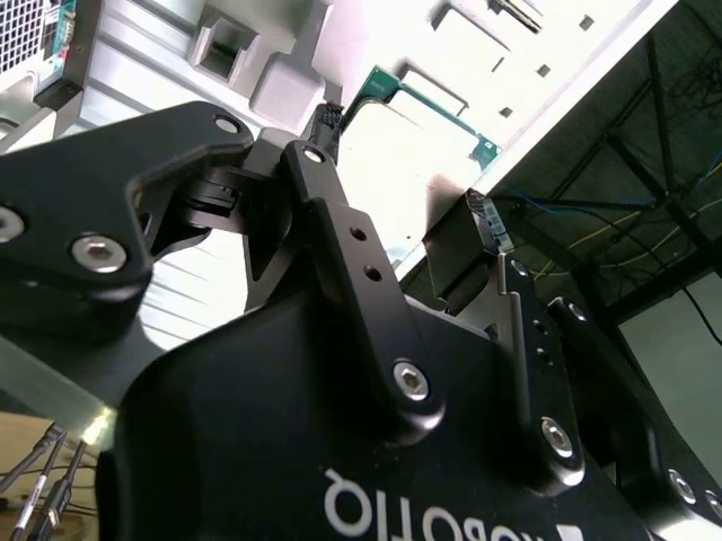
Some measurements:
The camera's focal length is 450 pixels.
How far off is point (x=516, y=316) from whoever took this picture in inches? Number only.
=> 4.0
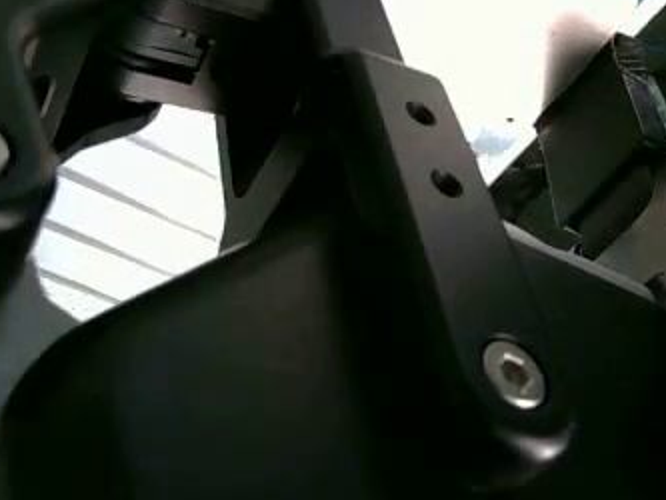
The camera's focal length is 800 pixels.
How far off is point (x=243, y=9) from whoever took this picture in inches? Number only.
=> 4.3
